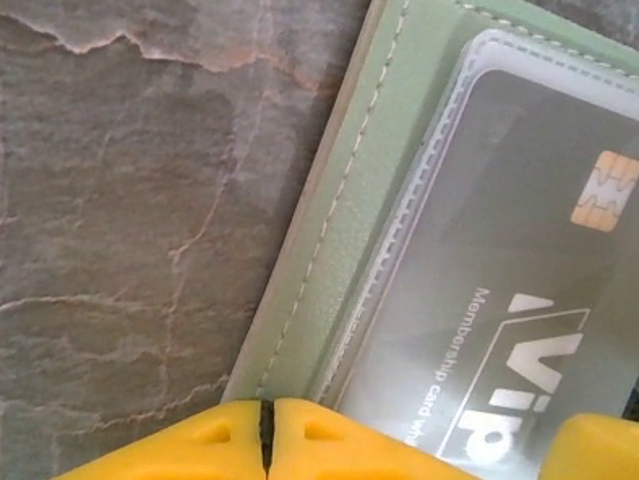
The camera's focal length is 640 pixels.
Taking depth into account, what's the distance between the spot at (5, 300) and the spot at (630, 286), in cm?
9.2 centimeters
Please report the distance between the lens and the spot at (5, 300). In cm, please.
7.4 centimeters
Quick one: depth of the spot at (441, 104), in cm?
8.2 centimeters
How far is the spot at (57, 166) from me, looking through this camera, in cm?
7.0 centimeters
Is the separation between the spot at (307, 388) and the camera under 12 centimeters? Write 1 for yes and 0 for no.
1
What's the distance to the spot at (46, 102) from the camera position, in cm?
6.7 centimeters
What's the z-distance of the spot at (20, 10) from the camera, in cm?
6.2 centimeters
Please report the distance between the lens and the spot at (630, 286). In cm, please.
10.6 centimeters
